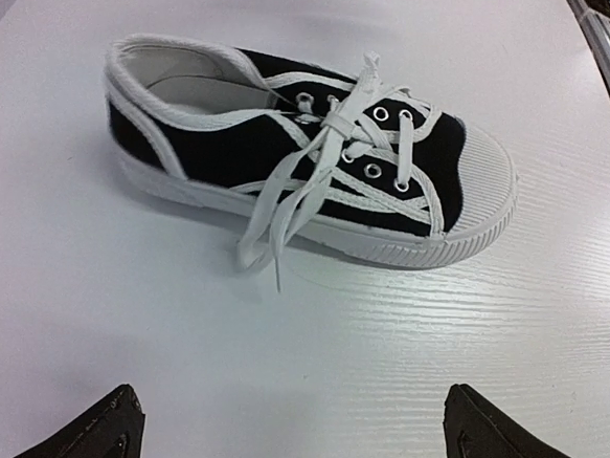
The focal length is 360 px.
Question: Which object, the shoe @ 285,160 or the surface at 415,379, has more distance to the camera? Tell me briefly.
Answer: Looks like the surface at 415,379.

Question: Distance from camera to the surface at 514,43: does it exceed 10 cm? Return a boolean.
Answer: true

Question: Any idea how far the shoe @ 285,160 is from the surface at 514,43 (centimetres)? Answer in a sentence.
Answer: It comes to 29.5 cm.

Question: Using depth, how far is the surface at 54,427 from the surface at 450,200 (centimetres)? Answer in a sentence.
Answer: It's about 27.3 cm.

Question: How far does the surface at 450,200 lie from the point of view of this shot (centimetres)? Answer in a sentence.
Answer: It's 17.8 cm away.

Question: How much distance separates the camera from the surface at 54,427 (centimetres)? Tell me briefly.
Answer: About 16.2 cm from the camera.

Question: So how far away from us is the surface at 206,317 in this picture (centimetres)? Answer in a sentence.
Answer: I'd estimate 19.2 cm.

